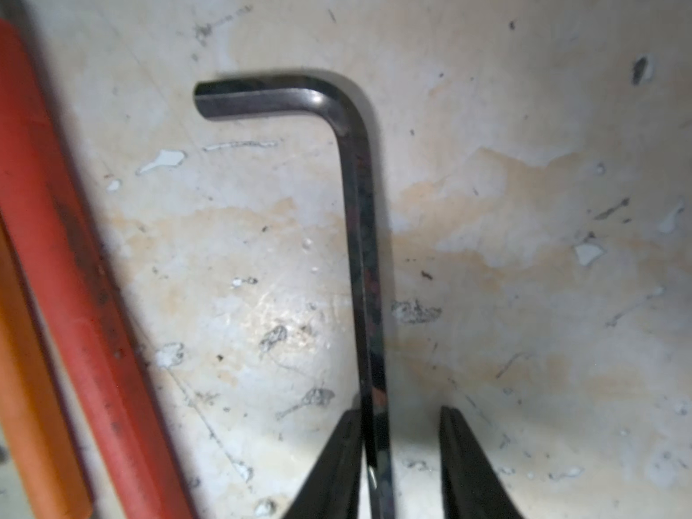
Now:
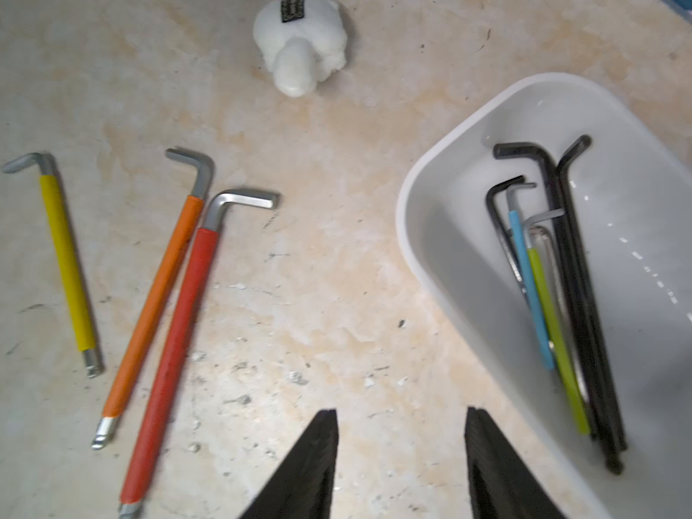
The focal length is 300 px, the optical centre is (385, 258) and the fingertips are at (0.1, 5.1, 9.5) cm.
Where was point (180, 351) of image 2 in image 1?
[122, 358]
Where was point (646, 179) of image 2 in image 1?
out of view
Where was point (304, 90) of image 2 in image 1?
out of view
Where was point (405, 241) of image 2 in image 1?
out of view
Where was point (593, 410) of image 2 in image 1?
out of view
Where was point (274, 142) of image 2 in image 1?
out of view
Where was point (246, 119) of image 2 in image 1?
out of view
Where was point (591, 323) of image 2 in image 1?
out of view
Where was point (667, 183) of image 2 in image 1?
out of view
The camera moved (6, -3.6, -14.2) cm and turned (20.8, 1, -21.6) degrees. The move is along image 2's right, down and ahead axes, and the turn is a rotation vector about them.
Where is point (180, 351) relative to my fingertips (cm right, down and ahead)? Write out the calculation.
Same point in image 1: (122, 358)
Lens distortion: small
Without the rotation = (122, 358) rotated by (-20.8, -1, 21.6) degrees = (31, 367)
Parallax in x = 31 - 180 = -149 px
Pixels from centre = 31 - 385 = -354 px
Depth = (focal length * move right - pixels from centre * move ahead) / parallax = (300 * 6 - (-354) * (-14.2)) / (-149) = (1800 - 5026.8) / (-149) = -3226.8 / (-149) = 21.7 cm
Right of the camera ~ -14.9 cm
Down from the camera ~ 6.3 cm
From the fingertips = (right, down, depth) - fingertips = (-14.9, 6.3, 21.7) - (0.1, 5.1, 9.5) = (-15.0, 1.2, 12.2) cm
Between the fingers? no
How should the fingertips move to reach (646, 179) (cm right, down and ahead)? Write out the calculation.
Same point in image 1: out of view, so can't triangulate
Estimated depth ~ 19.2 cm
Right of the camera ~ 16.8 cm
Down from the camera ~ -4.7 cm
From the fingertips = (right, down, depth) - fingertips = (16.8, -4.7, 19.2) - (0.1, 5.1, 9.5) = (16.7, -9.8, 9.7) cm
Between the fingers? no
